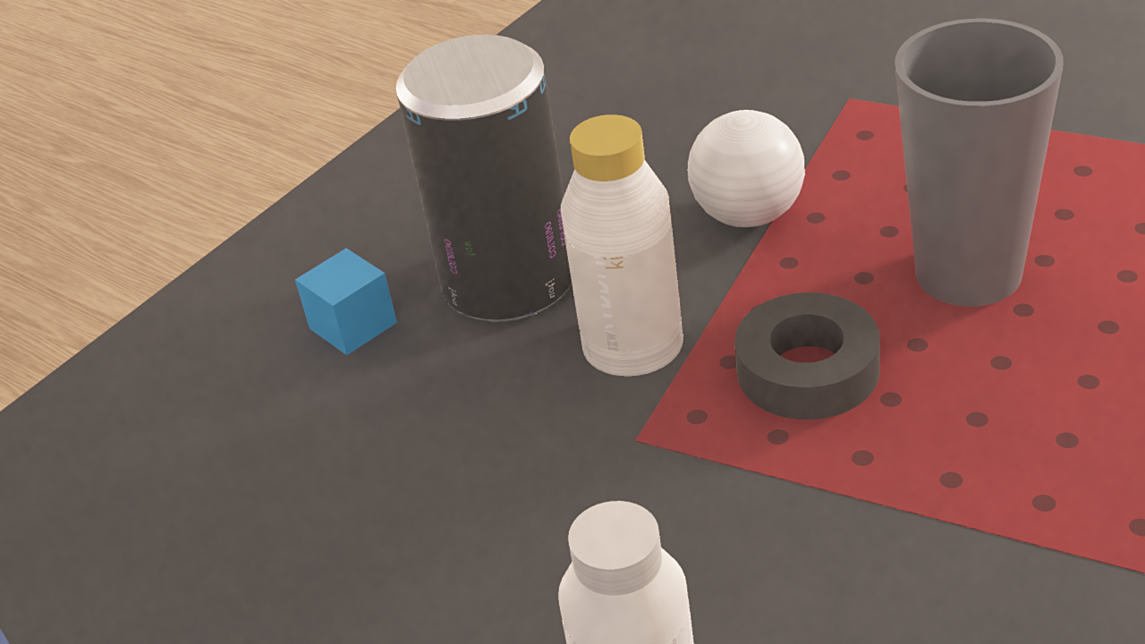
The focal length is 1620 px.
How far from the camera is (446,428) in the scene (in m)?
0.72

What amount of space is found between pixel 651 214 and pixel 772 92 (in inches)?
9.37

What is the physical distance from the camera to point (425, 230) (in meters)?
0.83

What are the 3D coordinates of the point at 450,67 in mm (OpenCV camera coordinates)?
(-54, -112, 716)

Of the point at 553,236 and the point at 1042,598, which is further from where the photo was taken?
the point at 553,236

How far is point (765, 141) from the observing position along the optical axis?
765 millimetres

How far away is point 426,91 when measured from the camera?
703 mm

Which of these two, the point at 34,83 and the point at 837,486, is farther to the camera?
the point at 34,83

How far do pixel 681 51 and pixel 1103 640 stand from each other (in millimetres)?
459

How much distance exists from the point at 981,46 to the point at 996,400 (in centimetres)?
15.5

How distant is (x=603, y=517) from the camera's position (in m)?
0.54

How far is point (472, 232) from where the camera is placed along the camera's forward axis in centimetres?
73.1

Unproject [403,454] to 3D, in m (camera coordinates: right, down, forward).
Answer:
(-0.074, 0.058, 0.709)

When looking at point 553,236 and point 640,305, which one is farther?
point 553,236

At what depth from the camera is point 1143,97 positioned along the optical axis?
845 mm

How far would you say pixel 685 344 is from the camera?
74.1 centimetres

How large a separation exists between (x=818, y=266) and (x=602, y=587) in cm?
28.7

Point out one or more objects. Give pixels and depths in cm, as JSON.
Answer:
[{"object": "bottle", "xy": [621, 250], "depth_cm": 68.4}, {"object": "ball", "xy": [746, 168], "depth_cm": 76.2}]
